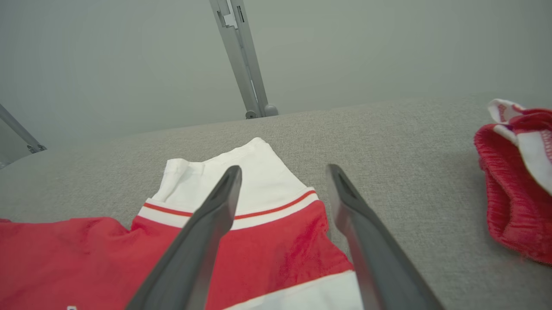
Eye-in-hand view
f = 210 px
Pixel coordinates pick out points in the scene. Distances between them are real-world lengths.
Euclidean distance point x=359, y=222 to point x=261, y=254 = 9.9 centimeters
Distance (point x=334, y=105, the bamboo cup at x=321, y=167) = not in this picture
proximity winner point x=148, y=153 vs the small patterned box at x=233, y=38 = not in view
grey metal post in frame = YES
